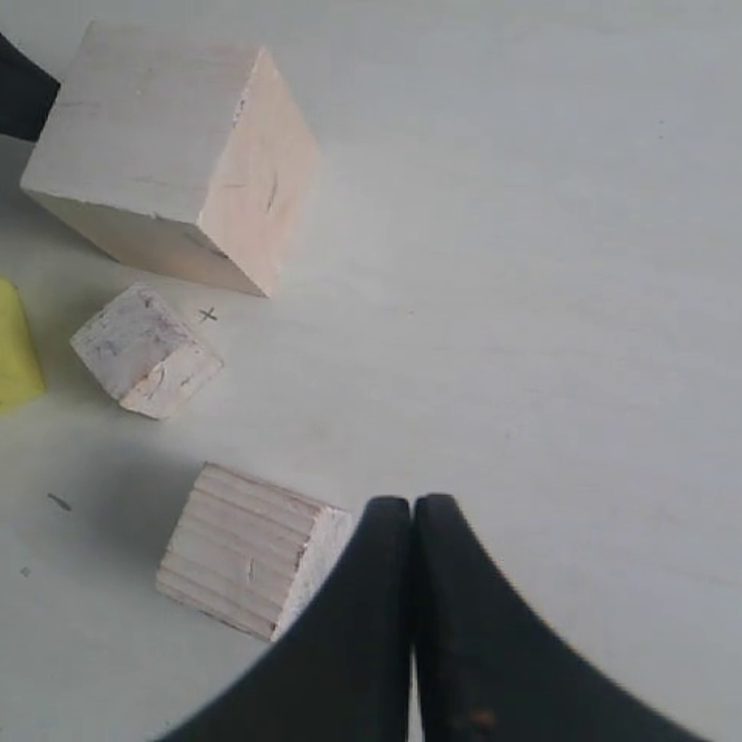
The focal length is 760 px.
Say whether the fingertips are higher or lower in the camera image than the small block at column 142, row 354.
lower
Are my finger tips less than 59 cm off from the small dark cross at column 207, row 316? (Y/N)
Y
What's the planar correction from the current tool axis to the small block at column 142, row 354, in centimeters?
left: 10.6 cm; down: 4.2 cm
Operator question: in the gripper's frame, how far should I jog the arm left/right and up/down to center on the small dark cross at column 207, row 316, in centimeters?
left: 9.0 cm; down: 4.1 cm
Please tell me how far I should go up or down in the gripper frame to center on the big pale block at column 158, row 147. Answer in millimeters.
up: 41 mm
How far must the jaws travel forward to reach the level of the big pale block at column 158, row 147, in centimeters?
19.9 cm
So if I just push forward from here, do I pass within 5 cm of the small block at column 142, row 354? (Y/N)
N
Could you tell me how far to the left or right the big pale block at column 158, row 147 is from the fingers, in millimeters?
left: 92 mm
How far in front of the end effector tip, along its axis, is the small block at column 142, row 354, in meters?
0.193 m
